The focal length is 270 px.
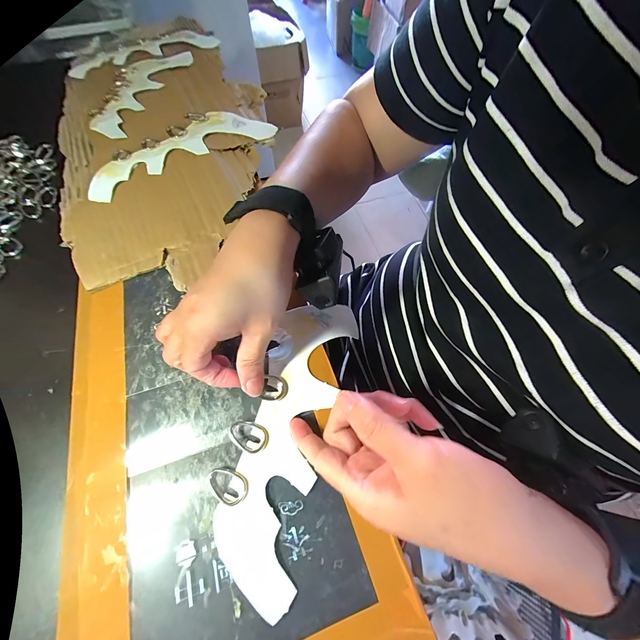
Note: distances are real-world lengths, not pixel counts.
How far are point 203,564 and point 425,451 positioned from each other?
161mm

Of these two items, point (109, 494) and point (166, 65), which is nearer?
point (109, 494)

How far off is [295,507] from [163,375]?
0.147 m

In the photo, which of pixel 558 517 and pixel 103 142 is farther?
pixel 103 142

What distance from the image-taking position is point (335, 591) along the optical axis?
6.71 inches

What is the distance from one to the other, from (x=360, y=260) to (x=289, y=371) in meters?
1.245

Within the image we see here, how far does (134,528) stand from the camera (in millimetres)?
180

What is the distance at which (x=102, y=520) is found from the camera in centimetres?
18.1

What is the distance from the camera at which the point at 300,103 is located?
1.561 meters

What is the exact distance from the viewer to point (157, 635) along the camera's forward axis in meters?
0.158

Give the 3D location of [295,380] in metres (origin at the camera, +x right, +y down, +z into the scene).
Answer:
(-0.021, 0.050, 0.226)

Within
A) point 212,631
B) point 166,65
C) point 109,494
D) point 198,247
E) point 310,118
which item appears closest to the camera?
point 212,631

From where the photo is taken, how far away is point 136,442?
204 mm

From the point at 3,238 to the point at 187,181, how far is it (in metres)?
0.193

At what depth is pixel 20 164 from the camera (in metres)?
0.324

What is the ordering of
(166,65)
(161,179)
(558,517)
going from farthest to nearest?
(166,65)
(161,179)
(558,517)

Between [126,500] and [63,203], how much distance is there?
1.044 ft

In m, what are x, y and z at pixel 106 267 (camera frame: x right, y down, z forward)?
(-0.209, -0.051, 0.266)

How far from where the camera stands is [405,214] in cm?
134.6

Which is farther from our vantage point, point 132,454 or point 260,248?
point 132,454

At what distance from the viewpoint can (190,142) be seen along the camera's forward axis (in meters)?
0.342

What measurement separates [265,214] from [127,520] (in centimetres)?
22.6

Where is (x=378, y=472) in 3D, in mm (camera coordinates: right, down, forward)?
(32, 83, 148)
